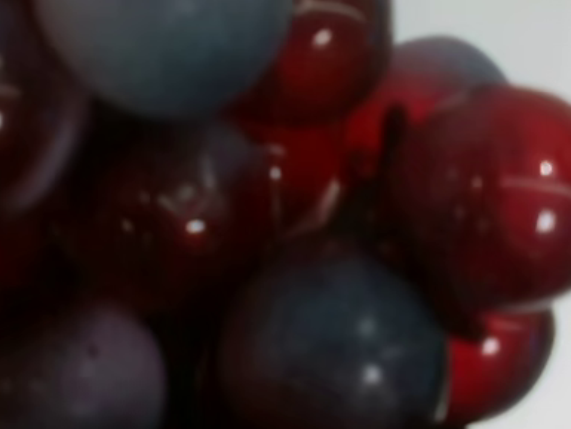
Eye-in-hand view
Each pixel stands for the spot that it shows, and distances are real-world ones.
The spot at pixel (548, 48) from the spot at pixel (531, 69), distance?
11 mm.

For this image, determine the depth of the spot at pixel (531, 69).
370 mm.

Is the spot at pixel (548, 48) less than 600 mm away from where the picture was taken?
Yes.

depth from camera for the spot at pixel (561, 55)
373 mm.

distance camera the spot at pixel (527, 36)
371 mm.

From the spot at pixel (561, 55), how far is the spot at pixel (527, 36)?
16 mm.

